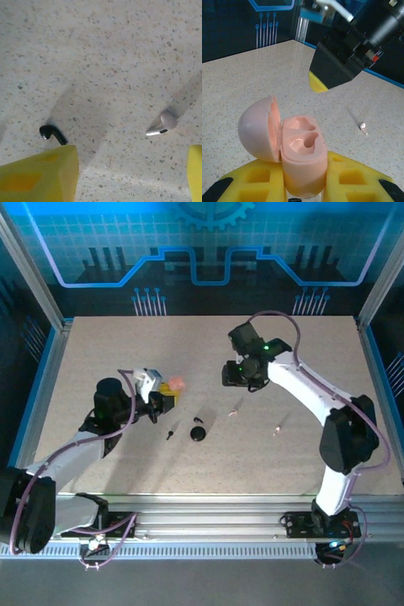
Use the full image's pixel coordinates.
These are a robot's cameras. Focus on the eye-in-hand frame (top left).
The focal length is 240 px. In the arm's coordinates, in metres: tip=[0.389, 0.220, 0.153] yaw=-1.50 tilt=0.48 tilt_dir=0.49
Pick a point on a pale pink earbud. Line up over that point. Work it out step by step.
Pale pink earbud: at (163, 124)
Where the gripper would land: (162, 98)
Offset right in the picture ≈ 0.001 m
Offset up in the picture ≈ -0.024 m
Picture right, in the arm's axes = (cos(yaw), sin(yaw)) = (cos(-1.50), sin(-1.50)) = (0.071, -0.997)
Picture up, in the arm's axes = (-sin(yaw), cos(yaw)) = (0.997, 0.071)
Move = offset right × picture right + offset up × picture up = 0.001 × (0.071, -0.997) + (-0.024) × (0.997, 0.071) = (-0.024, -0.003) m
Goal = tip + move = (0.389, 0.220) + (-0.024, -0.003) = (0.365, 0.217) m
Distance to move = √((-0.024)² + (-0.003)²) = 0.024 m
Already lined up (within 0.02 m)? 0.024 ≥ 0.02, so no
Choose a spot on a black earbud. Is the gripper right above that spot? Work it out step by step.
Black earbud: at (53, 133)
Where the gripper would land: (162, 98)
Offset right in the picture ≈ -0.114 m
Offset up in the picture ≈ -0.039 m
Picture right, in the arm's axes = (cos(yaw), sin(yaw)) = (cos(-1.50), sin(-1.50)) = (0.071, -0.997)
Picture up, in the arm's axes = (-sin(yaw), cos(yaw)) = (0.997, 0.071)
Move = offset right × picture right + offset up × picture up = -0.114 × (0.071, -0.997) + (-0.039) × (0.997, 0.071) = (-0.047, 0.111) m
Goal = tip + move = (0.389, 0.220) + (-0.047, 0.111) = (0.342, 0.331) m
Distance to move = √((-0.047)² + 0.111²) = 0.121 m
Lined up (within 0.02 m)? 0.121 ≥ 0.02, so no
